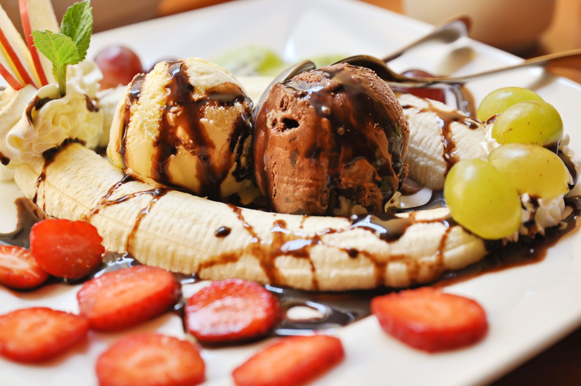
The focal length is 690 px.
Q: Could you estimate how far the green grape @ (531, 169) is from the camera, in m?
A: 0.234 metres
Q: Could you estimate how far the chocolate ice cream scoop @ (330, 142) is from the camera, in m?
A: 0.242 metres
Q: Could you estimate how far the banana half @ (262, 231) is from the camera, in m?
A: 0.238 metres
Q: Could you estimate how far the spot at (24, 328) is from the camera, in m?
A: 0.209 metres
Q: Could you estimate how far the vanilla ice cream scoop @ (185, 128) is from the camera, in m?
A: 0.259 metres
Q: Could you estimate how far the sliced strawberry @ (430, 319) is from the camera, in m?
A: 0.200 metres
